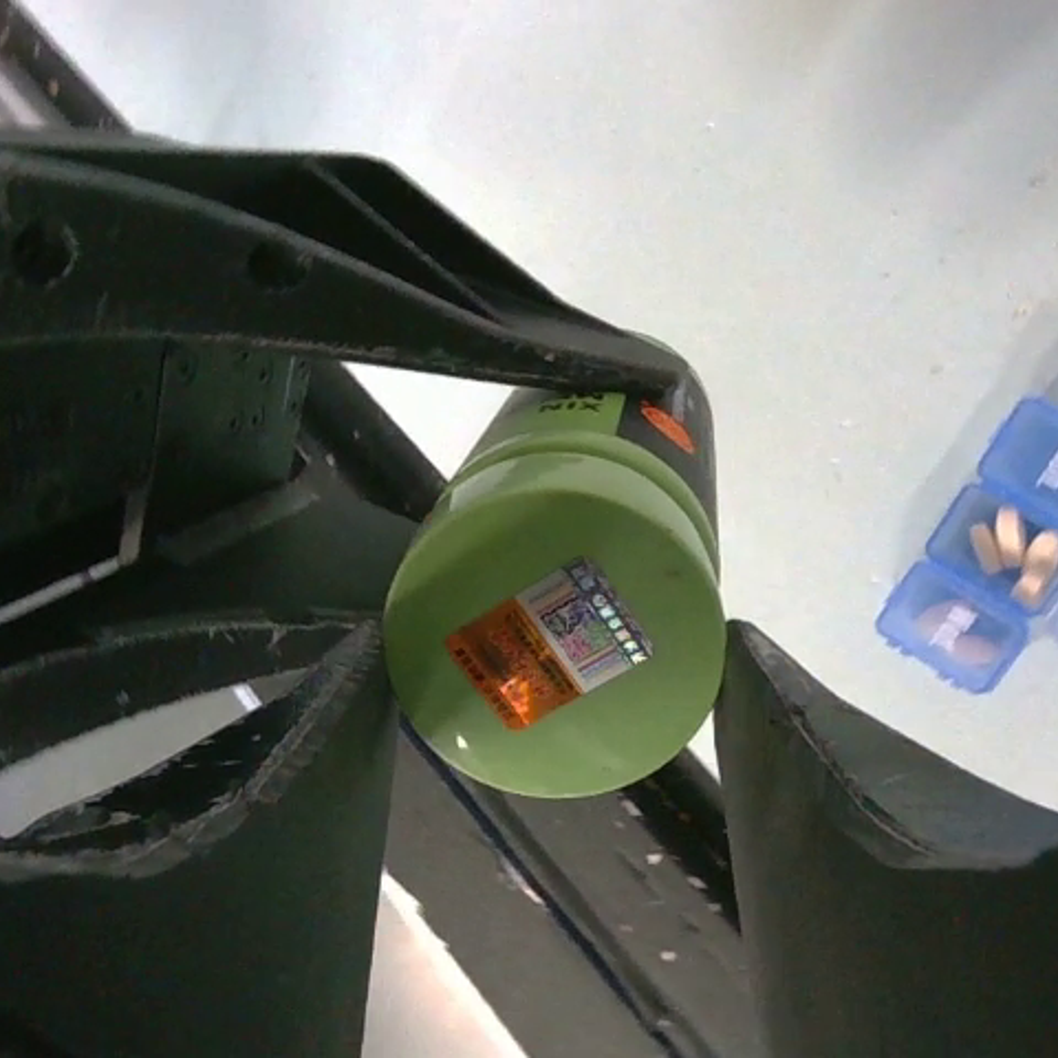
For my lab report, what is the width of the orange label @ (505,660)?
1.3 cm.

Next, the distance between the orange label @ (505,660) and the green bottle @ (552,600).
1.2 cm.

